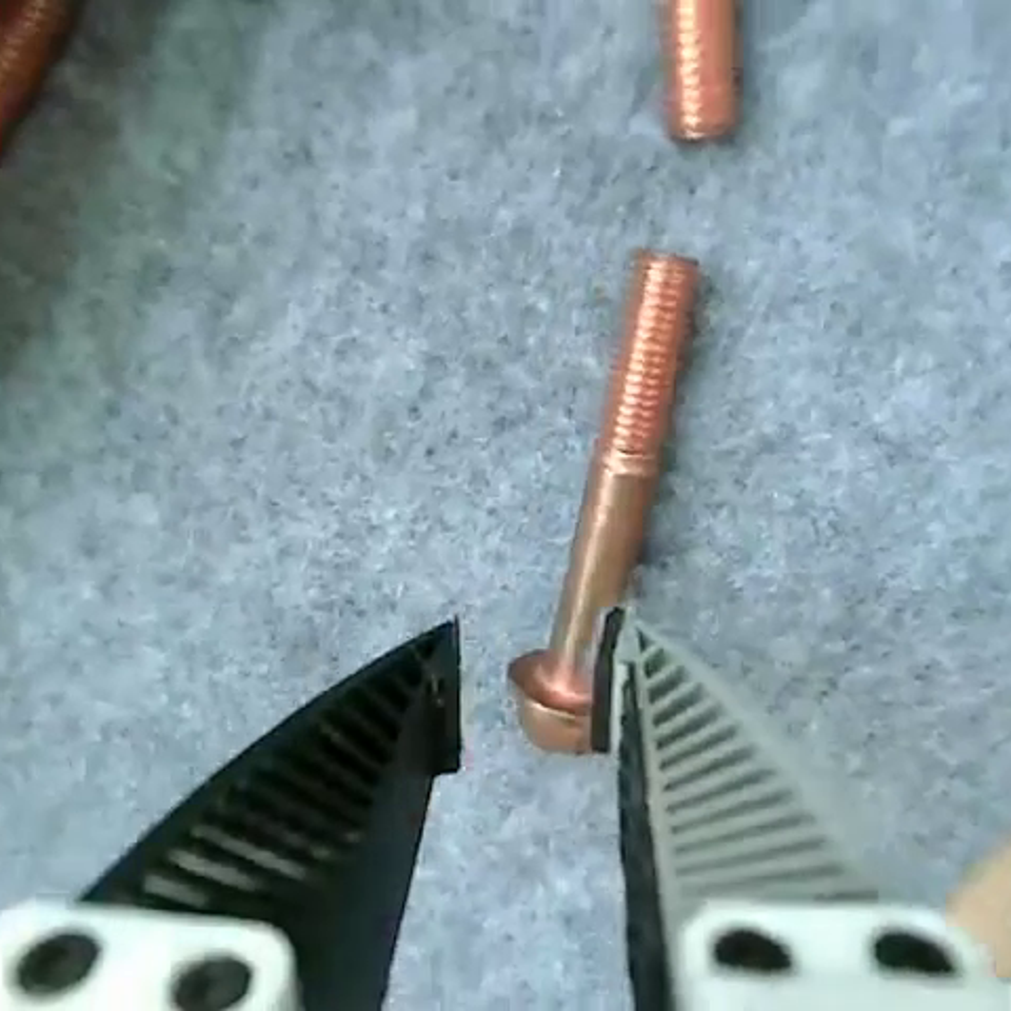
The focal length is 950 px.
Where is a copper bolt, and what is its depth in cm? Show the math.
Location: (609, 496)
Endpoints: (540, 747), (669, 256)
Size in the image = √((669 − 540)² + (747 − 256)²) = 508 px
Real size ≈ 7.7 cm
Distance = focal length × real size ÷ size in the image = 950 × 7.7 ÷ 508 = 14.4 cm
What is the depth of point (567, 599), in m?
0.148
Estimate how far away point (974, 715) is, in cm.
15.7
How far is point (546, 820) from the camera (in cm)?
16.8
